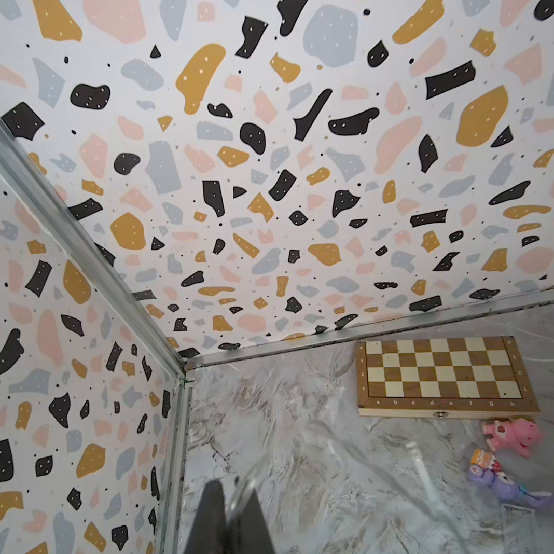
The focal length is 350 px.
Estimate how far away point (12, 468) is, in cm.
42.0
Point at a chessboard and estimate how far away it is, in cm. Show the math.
Pixel: (446, 378)
Endpoints: (446, 338), (447, 417)
Apparent size = √((447 − 446)² + (417 − 338)²) = 79 px
Actual size ≈ 12.3 cm
Distance from the camera = focal length × actual size ÷ apparent size = 350 × 12.3 ÷ 79 = 54.5 cm
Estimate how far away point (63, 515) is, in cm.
47.2
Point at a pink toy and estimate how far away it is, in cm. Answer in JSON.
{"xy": [515, 434], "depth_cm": 47.9}
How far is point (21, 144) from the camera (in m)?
0.432
